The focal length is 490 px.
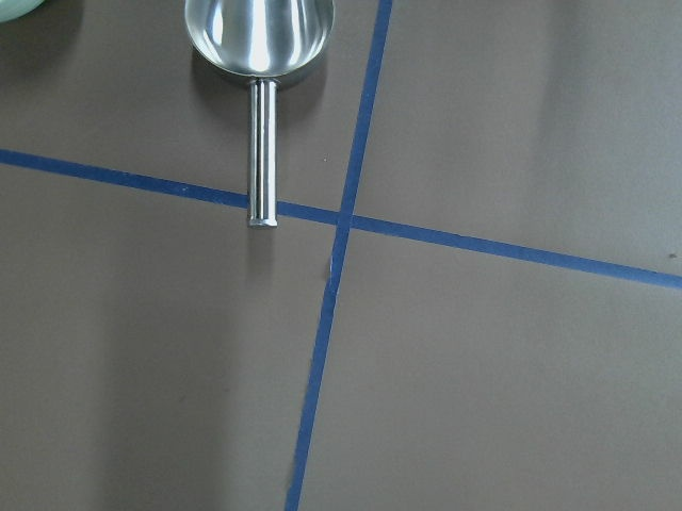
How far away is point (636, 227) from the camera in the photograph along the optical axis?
1.253ft

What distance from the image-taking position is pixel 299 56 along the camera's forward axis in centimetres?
33.7

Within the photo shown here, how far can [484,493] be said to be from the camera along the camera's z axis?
1.226 ft

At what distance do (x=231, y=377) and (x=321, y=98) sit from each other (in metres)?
0.214

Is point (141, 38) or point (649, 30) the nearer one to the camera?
point (141, 38)

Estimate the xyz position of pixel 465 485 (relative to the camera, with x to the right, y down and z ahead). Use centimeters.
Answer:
(9.3, 17.6, 37.2)

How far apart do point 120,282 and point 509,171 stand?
11.70 inches

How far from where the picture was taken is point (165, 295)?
354 millimetres

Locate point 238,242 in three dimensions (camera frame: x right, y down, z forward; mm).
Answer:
(-76, -8, 357)

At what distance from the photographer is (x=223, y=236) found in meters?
0.357

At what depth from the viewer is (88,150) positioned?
1.143 feet

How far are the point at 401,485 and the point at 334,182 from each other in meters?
0.232

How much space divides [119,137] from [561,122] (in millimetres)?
327

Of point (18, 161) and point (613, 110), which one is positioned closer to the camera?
point (18, 161)

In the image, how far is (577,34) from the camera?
37.7 centimetres

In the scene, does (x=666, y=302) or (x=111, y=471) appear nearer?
(x=111, y=471)

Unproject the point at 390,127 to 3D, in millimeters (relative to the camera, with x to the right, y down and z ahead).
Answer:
(36, -94, 366)

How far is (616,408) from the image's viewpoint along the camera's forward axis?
15.02 inches

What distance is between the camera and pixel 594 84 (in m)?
0.378

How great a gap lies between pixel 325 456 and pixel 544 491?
0.171m

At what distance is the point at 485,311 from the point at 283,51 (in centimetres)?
23.8
